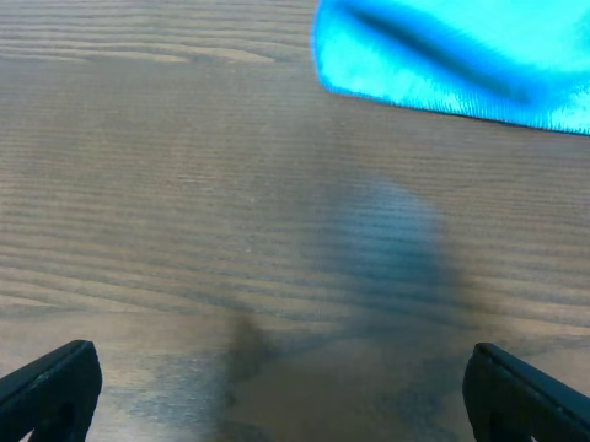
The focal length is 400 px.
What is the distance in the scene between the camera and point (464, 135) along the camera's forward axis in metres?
0.24

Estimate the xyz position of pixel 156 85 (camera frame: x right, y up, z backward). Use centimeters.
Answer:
(-9.4, 9.2, -26.7)

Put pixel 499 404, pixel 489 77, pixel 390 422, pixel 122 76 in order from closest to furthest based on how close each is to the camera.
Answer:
1. pixel 499 404
2. pixel 390 422
3. pixel 489 77
4. pixel 122 76

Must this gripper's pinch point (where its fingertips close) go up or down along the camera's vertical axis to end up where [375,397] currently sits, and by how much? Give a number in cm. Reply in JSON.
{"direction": "down", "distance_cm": 4.1}

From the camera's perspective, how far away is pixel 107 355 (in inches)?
7.06

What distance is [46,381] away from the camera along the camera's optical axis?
7.3 cm

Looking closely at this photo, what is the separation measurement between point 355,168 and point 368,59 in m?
0.08

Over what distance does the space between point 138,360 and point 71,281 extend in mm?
56

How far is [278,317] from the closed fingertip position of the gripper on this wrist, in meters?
0.09

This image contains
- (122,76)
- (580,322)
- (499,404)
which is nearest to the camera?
(499,404)

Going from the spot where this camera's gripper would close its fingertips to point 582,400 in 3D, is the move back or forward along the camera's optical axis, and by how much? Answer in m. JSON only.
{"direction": "back", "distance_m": 0.027}

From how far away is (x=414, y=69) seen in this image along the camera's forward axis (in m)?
0.25

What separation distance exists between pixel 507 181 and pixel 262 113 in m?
0.15

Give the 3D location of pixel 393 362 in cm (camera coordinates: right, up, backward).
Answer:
(4.3, -6.3, -17.7)

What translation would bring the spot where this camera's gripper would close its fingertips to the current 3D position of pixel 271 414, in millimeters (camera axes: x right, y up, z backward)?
(-5, -48, -72)

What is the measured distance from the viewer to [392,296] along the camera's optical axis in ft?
0.63

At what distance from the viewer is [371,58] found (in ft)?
0.85

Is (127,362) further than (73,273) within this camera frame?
No

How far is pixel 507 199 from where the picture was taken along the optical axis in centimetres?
21.8

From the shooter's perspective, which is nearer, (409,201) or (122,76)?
(409,201)

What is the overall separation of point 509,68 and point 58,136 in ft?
0.93

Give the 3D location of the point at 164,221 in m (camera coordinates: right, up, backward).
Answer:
(-0.071, 0.000, -0.214)

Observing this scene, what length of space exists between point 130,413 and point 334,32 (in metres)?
0.25

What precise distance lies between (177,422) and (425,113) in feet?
0.71

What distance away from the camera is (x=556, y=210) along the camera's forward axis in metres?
0.21

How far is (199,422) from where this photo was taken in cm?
16.5
